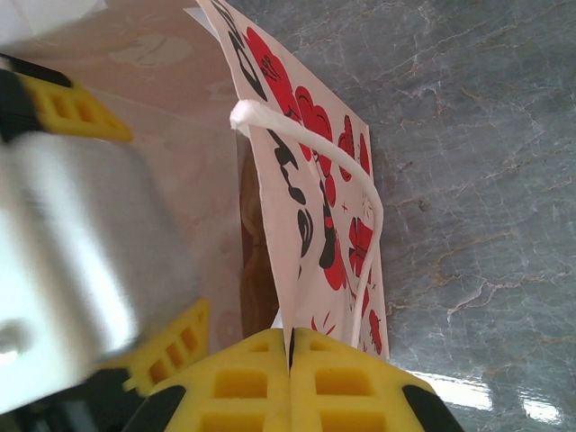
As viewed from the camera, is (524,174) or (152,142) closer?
(152,142)

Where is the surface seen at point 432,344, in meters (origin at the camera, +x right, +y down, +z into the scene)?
(0.119, 0.111, 0.296)

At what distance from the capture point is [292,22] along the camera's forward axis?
0.36 metres

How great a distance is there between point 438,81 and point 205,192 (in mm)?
220

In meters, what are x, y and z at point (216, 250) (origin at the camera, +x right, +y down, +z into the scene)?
(-0.061, 0.031, 0.287)

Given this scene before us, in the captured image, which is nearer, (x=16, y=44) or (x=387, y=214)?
(x=16, y=44)

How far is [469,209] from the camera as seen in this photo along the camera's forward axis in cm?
28.9

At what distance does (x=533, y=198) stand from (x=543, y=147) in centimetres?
4.0

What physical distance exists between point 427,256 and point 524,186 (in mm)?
92

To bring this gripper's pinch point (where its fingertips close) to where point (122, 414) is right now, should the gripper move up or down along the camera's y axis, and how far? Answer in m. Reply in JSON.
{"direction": "down", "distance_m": 0.030}

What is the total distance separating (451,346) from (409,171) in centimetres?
15.2

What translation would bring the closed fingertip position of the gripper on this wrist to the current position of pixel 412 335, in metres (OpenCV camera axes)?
(0.104, 0.070, 0.209)

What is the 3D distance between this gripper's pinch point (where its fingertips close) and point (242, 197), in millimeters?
233

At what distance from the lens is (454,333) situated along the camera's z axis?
289 mm

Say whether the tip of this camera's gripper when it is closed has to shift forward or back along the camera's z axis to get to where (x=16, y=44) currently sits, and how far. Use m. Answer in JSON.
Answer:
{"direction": "forward", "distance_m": 0.048}

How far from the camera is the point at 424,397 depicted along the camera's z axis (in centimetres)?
5.9

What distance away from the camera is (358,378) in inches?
2.75

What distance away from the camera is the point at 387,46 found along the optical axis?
0.32 metres

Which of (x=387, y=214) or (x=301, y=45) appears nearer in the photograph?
(x=387, y=214)

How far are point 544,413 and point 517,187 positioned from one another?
0.17 meters

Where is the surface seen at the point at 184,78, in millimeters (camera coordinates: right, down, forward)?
(-66, -83, 216)

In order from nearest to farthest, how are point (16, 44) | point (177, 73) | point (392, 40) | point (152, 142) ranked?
point (16, 44)
point (177, 73)
point (152, 142)
point (392, 40)

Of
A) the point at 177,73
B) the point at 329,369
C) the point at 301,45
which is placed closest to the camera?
the point at 329,369

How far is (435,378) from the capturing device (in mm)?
294

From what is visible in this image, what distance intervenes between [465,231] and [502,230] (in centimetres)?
2.7

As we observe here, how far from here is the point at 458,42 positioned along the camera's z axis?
297mm

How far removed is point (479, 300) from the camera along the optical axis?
28.3 cm
